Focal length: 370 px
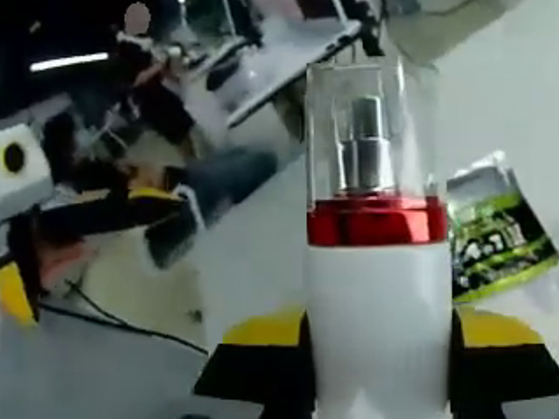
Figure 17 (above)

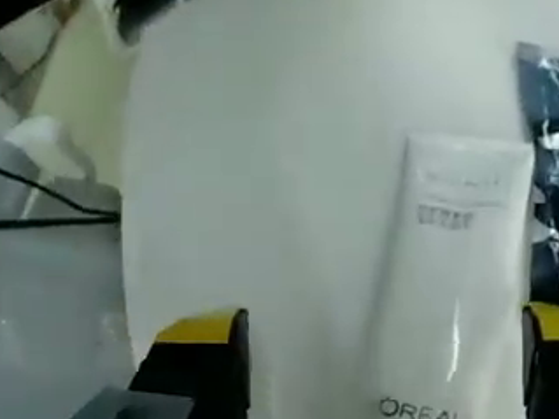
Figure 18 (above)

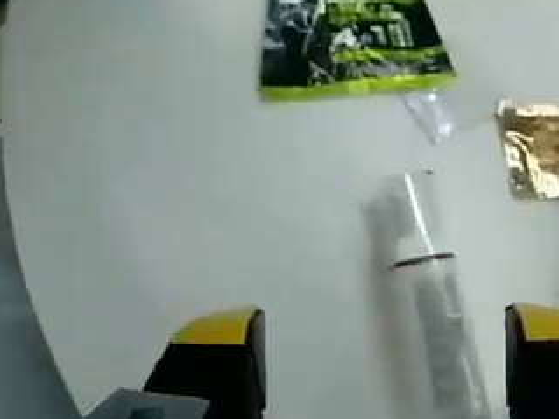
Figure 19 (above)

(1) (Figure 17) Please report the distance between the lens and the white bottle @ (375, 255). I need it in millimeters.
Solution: 86
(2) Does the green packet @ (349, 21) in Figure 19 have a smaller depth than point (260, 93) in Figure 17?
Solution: yes
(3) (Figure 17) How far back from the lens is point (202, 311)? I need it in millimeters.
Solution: 447
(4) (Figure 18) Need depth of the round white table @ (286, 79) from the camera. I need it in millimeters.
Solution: 229
